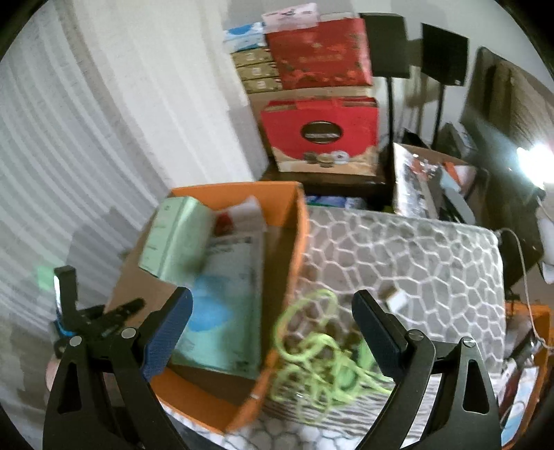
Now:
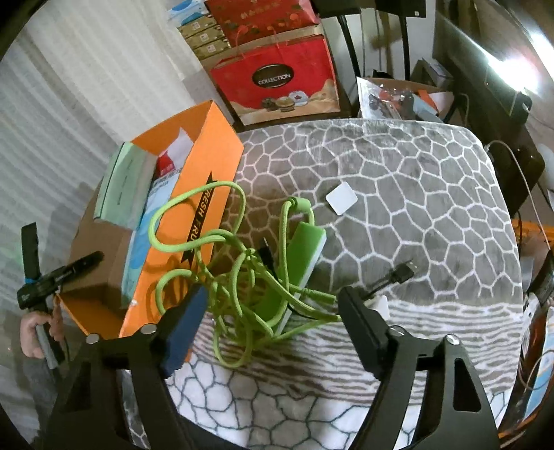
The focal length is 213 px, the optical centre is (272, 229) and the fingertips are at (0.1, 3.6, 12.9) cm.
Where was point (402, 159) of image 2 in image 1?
[439, 264]
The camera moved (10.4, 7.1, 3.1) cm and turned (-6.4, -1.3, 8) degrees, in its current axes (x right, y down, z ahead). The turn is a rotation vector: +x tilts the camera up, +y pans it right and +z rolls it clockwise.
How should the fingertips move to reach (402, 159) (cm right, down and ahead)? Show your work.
In image 1: (439, 264)
Lens distortion: too large to triangulate
Depth ≈ 20.3 cm
Right of the camera ≈ 15.1 cm
Down from the camera ≈ -8.1 cm
Offset = (right, down, depth) − fingertips = (15.1, -8.1, 20.3) − (0.1, 3.6, 12.9) = (15.0, -11.7, 7.4) cm
Between the fingers? no
